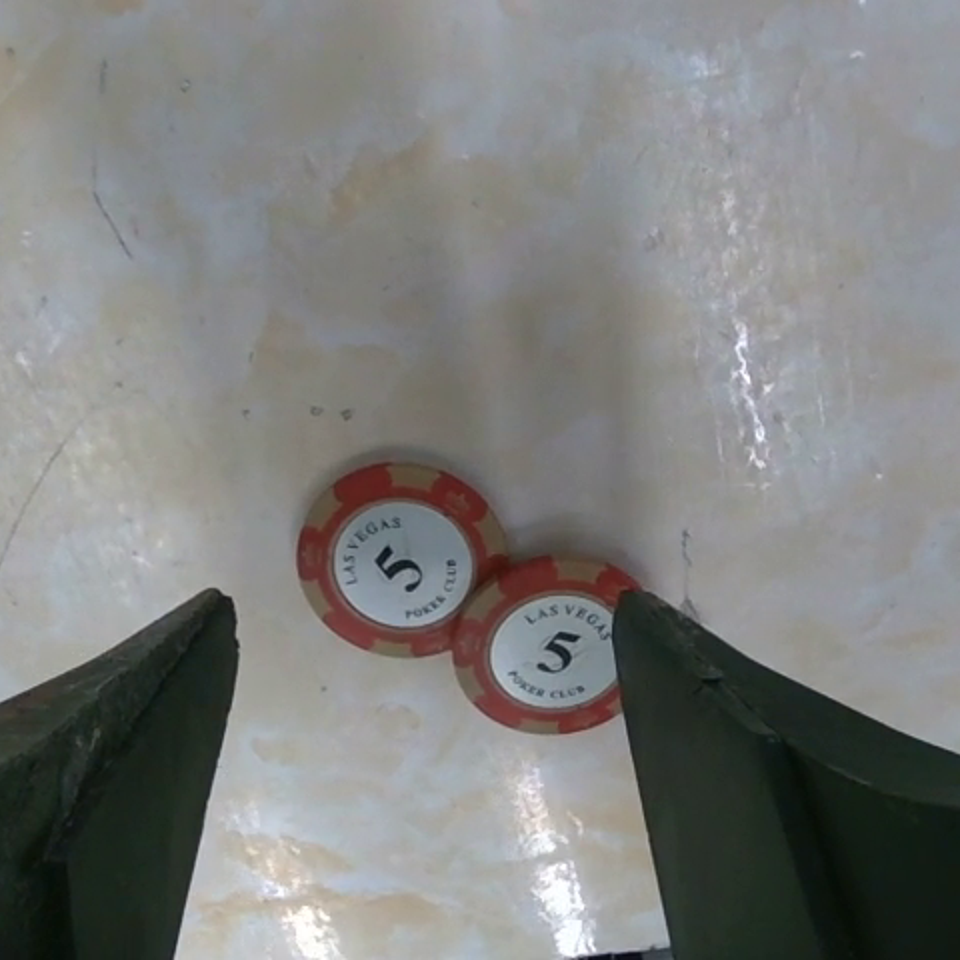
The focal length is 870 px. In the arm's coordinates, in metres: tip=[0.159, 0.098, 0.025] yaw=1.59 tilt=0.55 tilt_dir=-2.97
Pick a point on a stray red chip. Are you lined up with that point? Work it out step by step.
Stray red chip: at (401, 539)
Spot straight below the gripper: (438, 568)
Error right in the picture ≈ -0.007 m
Error up in the picture ≈ 0.006 m
Picture right, in the arm's axes = (cos(yaw), sin(yaw)) = (cos(1.59), sin(1.59)) = (-0.019, 1.000)
Picture up, in the arm's axes = (-sin(yaw), cos(yaw)) = (-1.000, -0.019)
Move = error right × picture right + error up × picture up = -0.007 × (-0.019, 1.000) + 0.006 × (-1.000, -0.019) = (-0.006, -0.007) m
New position = tip + move = (0.159, 0.098) + (-0.006, -0.007) = (0.153, 0.091) m
Length of the move = √((-0.006)² + (-0.007)²) = 0.009 m
Lined up (within 0.02 m)? 0.009 < 0.02, so yes
